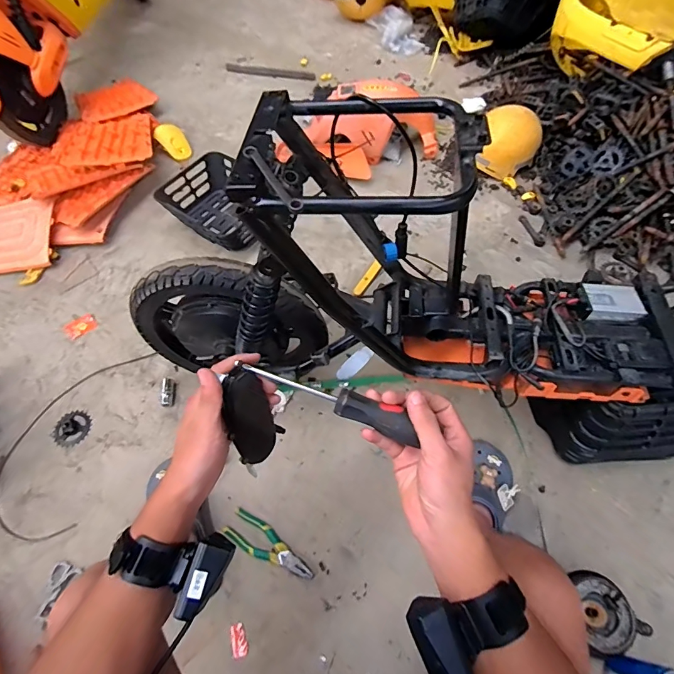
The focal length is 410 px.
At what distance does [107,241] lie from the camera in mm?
1302

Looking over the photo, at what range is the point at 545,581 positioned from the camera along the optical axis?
0.401m

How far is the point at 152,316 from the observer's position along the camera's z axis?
2.582 feet

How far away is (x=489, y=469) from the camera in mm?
828

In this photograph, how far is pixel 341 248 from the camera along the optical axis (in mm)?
1227

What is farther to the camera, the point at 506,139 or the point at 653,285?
the point at 506,139

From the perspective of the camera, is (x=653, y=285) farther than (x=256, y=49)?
No

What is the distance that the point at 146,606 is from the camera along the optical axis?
363 mm

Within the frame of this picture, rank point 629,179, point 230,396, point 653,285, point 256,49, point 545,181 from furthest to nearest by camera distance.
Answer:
point 256,49 → point 545,181 → point 629,179 → point 653,285 → point 230,396

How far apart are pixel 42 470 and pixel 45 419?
0.419 feet

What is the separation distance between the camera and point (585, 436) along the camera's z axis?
793mm

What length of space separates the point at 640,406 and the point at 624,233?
25.15 inches

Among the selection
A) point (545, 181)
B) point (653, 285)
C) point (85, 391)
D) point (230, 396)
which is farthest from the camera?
point (545, 181)

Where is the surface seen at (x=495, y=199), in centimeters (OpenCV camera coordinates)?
(50.5, -43.9, 131.0)

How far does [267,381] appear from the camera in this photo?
0.451 metres

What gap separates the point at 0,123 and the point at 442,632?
180.4cm

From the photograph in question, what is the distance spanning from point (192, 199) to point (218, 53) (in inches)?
39.04

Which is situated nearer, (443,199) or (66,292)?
(443,199)

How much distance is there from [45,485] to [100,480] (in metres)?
0.130

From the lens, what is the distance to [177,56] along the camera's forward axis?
1854 millimetres

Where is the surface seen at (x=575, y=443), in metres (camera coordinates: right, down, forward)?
(0.477, 0.214, 0.821)

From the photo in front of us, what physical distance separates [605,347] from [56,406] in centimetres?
120.3

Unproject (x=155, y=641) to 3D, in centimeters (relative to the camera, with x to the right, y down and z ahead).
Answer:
(-16.5, 27.8, 37.5)
